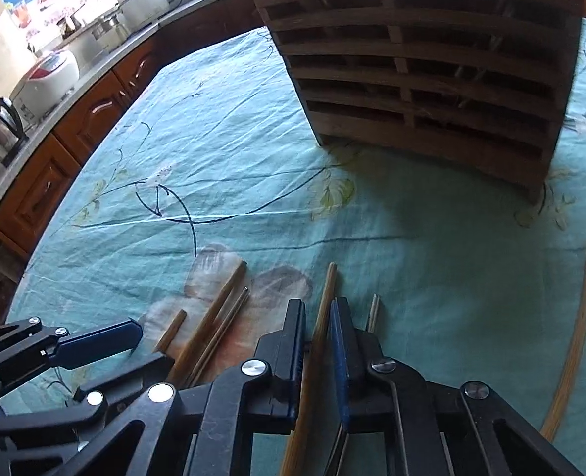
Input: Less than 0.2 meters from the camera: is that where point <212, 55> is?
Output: No
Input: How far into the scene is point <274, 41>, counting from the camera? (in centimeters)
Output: 13.7
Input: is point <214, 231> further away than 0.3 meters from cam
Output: No
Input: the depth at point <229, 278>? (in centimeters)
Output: 15.1
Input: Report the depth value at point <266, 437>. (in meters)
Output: 0.105
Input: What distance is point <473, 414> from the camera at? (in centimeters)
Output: 5.5
